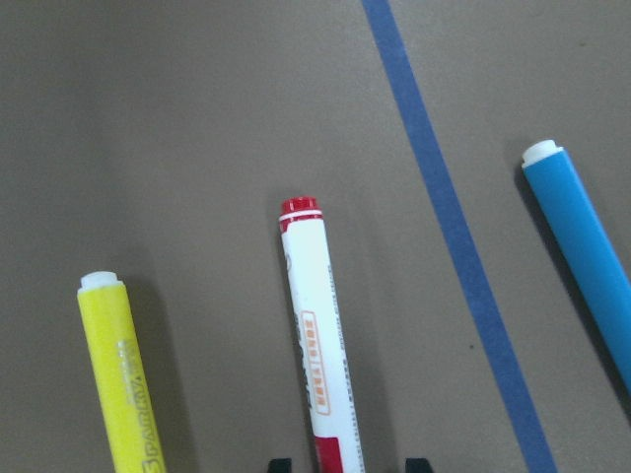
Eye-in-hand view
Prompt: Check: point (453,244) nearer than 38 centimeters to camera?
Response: yep

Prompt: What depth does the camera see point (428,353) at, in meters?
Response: about 0.166 meters

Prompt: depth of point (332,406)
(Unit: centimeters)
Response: about 15.0 centimeters

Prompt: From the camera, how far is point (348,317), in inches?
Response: about 6.6 inches

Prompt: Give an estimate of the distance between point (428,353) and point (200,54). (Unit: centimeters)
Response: about 14.3 centimeters

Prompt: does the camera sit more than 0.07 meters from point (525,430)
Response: yep

